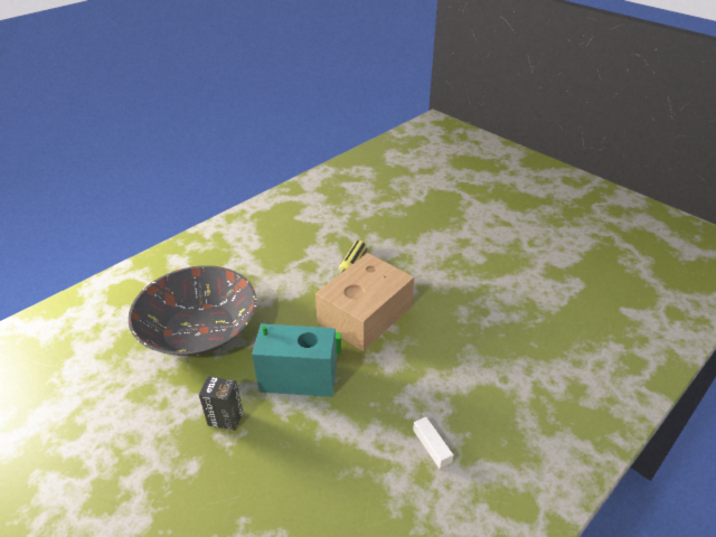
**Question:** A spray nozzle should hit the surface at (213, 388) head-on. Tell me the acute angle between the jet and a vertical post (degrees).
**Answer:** 0

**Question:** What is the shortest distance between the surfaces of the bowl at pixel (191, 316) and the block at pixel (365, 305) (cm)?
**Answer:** 8.6

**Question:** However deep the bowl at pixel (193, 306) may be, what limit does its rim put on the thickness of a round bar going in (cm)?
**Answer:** 17.3

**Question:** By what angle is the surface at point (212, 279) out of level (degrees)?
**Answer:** 52

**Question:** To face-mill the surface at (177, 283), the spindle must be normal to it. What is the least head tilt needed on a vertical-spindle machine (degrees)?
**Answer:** 52

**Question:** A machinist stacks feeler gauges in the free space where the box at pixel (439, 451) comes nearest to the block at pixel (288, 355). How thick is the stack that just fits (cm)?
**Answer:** 11.6

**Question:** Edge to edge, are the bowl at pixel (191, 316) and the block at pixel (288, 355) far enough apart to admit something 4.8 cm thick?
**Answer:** nope

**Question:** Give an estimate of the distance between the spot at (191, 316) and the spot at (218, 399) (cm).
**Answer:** 22.3

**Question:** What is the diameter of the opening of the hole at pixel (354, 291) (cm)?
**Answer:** 3.1

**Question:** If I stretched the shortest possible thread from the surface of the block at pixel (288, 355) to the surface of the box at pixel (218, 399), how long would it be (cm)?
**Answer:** 3.6

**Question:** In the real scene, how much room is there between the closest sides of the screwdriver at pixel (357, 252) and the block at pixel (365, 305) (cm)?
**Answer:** 2.2

